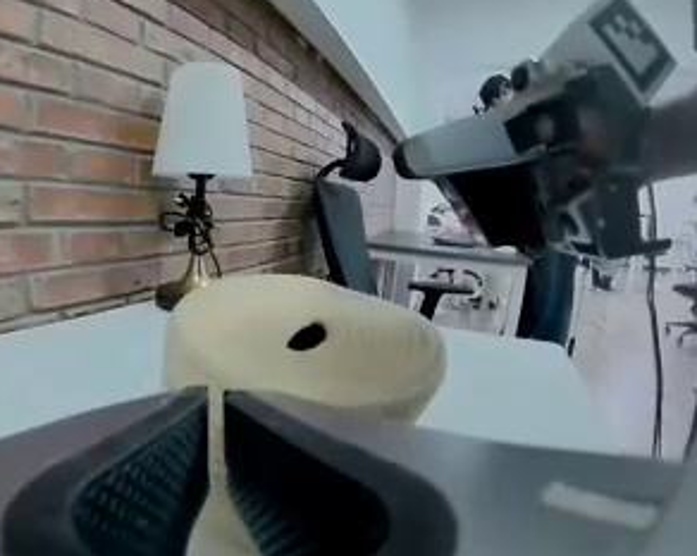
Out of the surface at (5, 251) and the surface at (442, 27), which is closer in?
The surface at (5, 251), I think.
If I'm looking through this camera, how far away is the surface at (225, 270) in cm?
77.7 cm, roughly.
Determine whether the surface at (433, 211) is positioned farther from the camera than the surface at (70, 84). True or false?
true
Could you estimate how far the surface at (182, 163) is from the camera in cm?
Estimated at 43.8 cm.
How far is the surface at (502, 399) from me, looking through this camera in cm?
Looks like 38.5 cm.
